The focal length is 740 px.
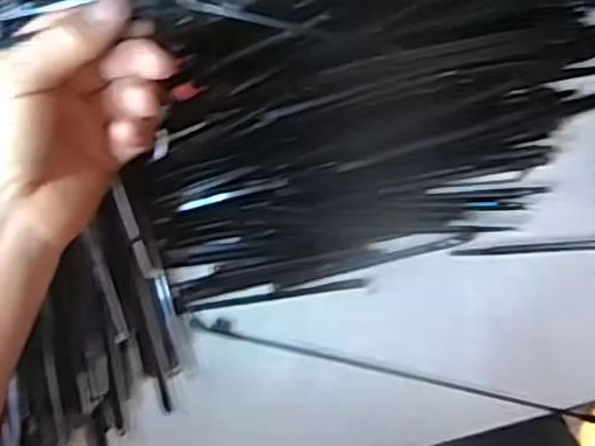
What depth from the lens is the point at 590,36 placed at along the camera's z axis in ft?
1.208

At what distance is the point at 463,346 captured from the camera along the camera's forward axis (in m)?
0.353

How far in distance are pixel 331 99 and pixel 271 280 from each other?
9.3 centimetres

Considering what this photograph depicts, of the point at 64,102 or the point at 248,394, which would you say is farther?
the point at 248,394

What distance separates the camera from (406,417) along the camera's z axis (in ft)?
1.150

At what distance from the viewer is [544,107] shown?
0.365m

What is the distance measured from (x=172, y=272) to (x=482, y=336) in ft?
0.490

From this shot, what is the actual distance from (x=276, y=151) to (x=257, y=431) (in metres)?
0.133

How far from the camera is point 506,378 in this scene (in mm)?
351

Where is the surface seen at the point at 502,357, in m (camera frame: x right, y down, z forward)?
(0.095, 0.063, 0.353)

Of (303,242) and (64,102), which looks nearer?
(64,102)

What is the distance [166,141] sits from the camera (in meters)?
0.358

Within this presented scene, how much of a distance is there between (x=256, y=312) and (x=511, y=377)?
0.402ft

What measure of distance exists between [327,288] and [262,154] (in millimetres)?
72

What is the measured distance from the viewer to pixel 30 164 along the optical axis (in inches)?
10.84

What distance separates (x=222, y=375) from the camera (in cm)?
35.4

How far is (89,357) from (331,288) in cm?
12.0

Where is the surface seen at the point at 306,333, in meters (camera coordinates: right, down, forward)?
(0.004, 0.053, 0.356)

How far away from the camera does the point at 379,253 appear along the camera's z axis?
362 millimetres

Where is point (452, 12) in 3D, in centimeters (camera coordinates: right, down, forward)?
(7.9, -10.7, 37.5)
